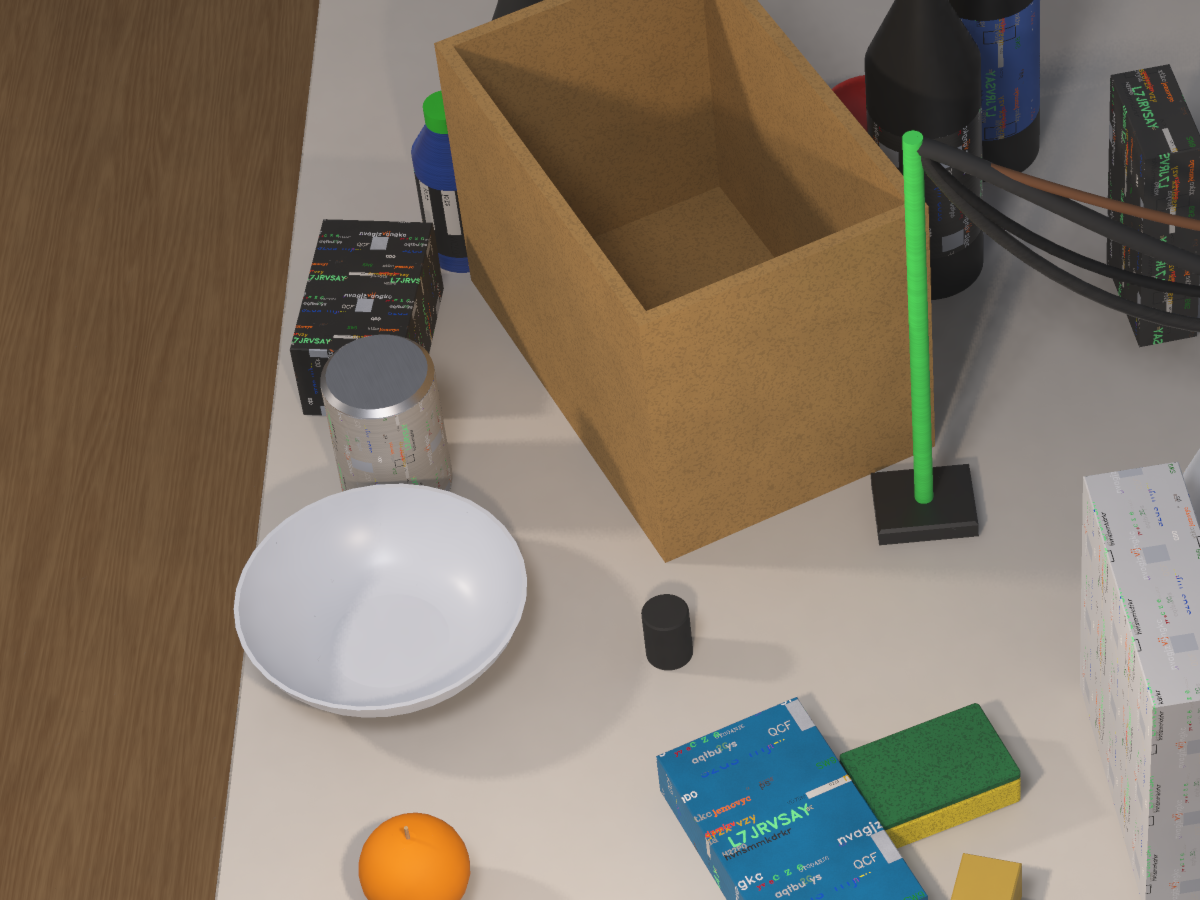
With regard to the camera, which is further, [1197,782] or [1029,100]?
[1029,100]

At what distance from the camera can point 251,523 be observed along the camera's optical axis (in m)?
3.419

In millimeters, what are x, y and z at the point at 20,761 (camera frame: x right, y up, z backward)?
(-505, -271, -3255)

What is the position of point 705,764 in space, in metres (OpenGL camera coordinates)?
(0.064, -0.190, -2.257)

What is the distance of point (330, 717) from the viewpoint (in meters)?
2.353

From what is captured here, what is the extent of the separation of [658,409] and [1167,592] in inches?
14.33

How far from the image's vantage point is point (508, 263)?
2488 millimetres

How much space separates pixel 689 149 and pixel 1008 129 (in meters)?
0.222

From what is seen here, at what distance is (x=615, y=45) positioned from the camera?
2.505 m

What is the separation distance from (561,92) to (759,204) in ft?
0.544

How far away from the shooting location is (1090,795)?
89.05 inches

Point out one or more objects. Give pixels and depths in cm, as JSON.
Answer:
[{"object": "box", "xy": [364, 294], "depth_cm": 251.1}, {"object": "sponge", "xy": [935, 775], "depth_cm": 224.5}]

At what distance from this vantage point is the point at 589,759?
91.06 inches

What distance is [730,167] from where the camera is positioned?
2.602 metres

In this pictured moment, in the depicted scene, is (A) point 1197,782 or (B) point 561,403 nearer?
(A) point 1197,782

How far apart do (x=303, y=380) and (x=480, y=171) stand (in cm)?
18.7

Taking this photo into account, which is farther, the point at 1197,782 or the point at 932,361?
the point at 932,361

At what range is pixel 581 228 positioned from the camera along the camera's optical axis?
2.314 meters
